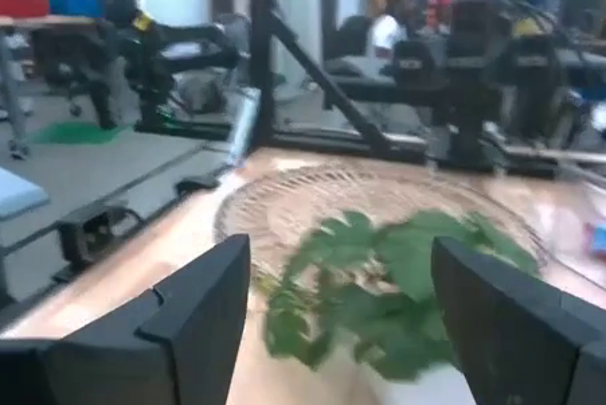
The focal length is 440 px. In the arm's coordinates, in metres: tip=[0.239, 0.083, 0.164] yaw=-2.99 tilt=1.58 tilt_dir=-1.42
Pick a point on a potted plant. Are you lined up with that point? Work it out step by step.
Potted plant: pixel (351, 299)
Spot straight below the gripper: below the image
Error right in the image ≈ 0.023 m
Error up in the image ≈ 0.112 m
Image right, in the arm's axes = (cos(yaw), sin(yaw)) = (cos(-2.99), sin(-2.99)) = (-0.989, -0.151)
Image up, in the arm's axes = (-sin(yaw), cos(yaw)) = (0.151, -0.989)
Move = error right * image right + error up * image up = 0.023 * (-0.989, -0.151) + 0.112 * (0.151, -0.989) = (-0.006, -0.114) m
Target = tip + move = (0.239, 0.083) + (-0.006, -0.114) = (0.233, -0.031) m
Distance to move = sqrt((-0.006)^2 + (-0.114)^2) = 0.114 m
Lined up (within 0.02 m)? 0.114 >= 0.02, so no
